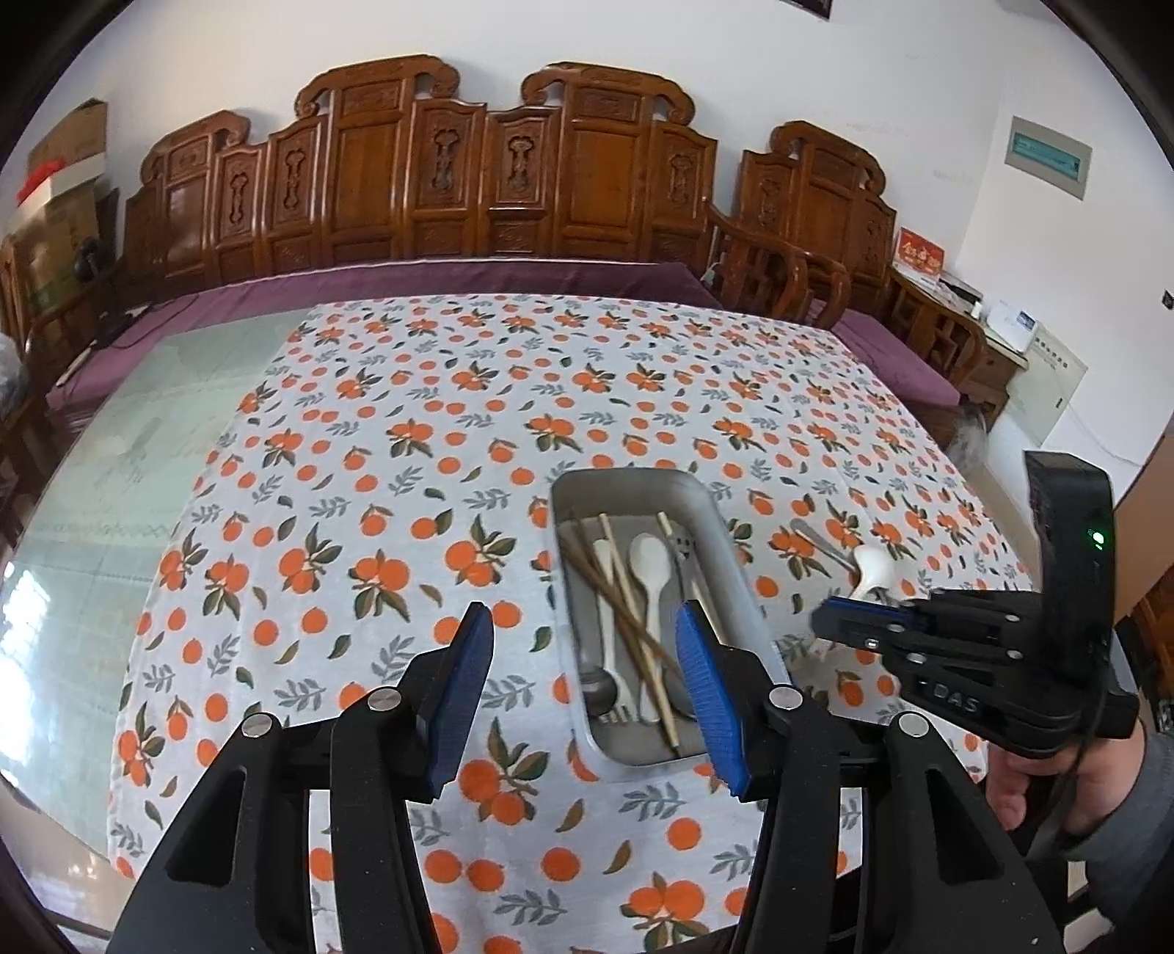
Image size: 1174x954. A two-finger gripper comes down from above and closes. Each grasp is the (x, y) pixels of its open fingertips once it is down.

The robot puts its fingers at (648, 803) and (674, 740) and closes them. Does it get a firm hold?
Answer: No

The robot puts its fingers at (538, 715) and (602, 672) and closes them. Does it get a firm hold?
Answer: Yes

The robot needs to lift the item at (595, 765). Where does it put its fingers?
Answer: [[542, 674], [590, 654]]

